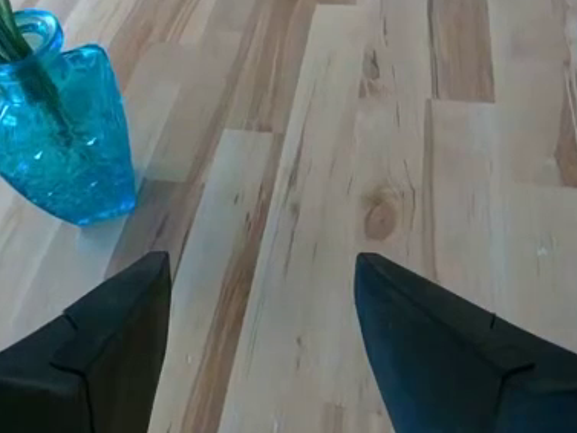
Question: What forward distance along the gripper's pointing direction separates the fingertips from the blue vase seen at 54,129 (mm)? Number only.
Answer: 151

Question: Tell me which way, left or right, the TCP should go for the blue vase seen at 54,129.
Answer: left

